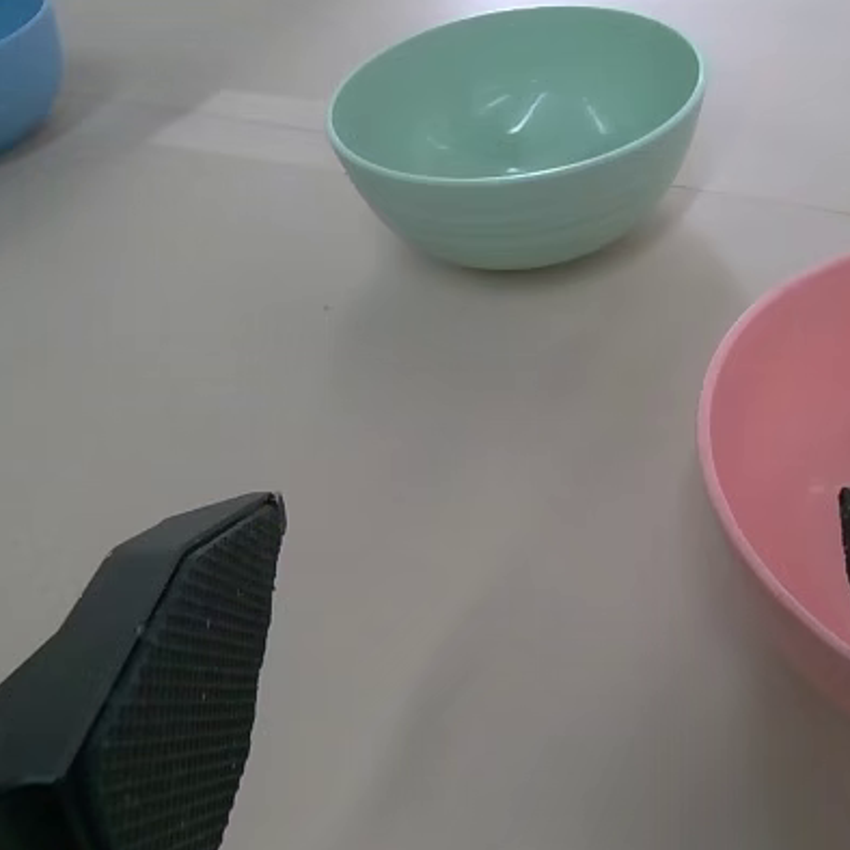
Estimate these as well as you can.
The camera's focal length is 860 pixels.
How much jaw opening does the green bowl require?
11.2 centimetres
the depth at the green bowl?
34.3 centimetres
